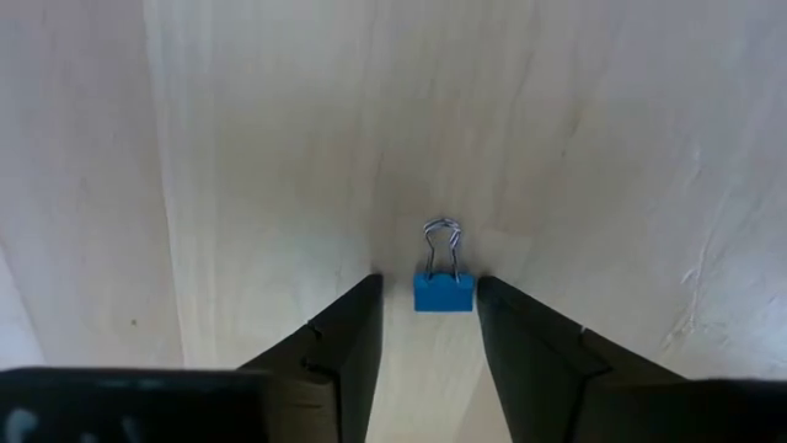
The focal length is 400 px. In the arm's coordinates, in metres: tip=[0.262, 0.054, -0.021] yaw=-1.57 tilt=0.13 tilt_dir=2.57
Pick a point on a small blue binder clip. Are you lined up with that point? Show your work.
Small blue binder clip: at (440, 288)
Going straight down, the gripper lands at: (433, 294)
Error right in the image ≈ 0.002 m
Error up in the image ≈ 0.004 m
Image right, in the arm's axes = (cos(yaw), sin(yaw)) = (cos(-1.57), sin(-1.57)) = (0.001, -1.000)
Image up, in the arm's axes = (-sin(yaw), cos(yaw)) = (1.000, 0.001)
Move = error right × image right + error up × image up = 0.002 × (0.001, -1.000) + 0.004 × (1.000, 0.001) = (0.004, -0.002) m
Target = tip + move = (0.262, 0.054) + (0.004, -0.002) = (0.266, 0.052) m
Distance to move = √(0.004² + (-0.002)²) = 0.004 m
Lined up (within 0.02 m)? 0.004 < 0.02, so yes
